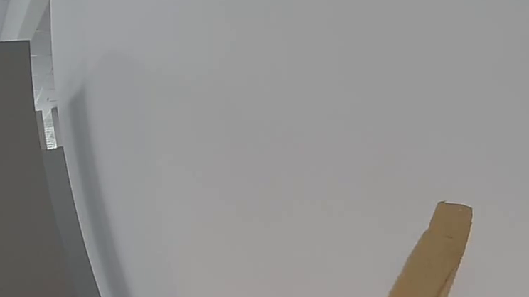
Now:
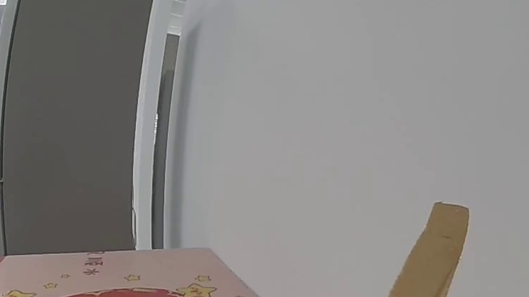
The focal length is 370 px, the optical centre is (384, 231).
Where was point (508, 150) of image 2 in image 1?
[517, 122]
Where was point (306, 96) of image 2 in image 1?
[275, 123]
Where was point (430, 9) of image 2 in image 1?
[403, 19]
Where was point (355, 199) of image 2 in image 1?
[374, 201]
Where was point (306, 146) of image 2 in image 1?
[293, 170]
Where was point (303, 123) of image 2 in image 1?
[280, 150]
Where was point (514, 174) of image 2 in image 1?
[528, 138]
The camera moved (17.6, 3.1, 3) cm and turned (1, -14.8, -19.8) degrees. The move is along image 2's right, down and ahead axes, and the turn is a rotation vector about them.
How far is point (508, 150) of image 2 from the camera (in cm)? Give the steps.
Same point in image 1: (517, 122)
Lens distortion: too large to triangulate
Depth: about 32.5 cm
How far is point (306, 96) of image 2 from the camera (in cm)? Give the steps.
Same point in image 1: (275, 123)
Lens distortion: too large to triangulate
Depth: about 59.8 cm
